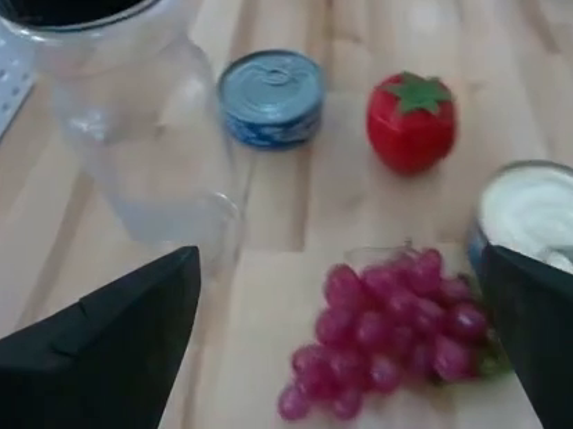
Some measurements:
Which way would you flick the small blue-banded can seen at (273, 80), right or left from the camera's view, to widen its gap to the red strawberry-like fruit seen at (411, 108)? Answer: left
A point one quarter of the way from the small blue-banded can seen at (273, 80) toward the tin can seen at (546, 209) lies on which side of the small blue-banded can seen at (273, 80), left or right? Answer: right
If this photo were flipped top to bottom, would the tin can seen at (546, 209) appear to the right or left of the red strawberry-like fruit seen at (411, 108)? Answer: right
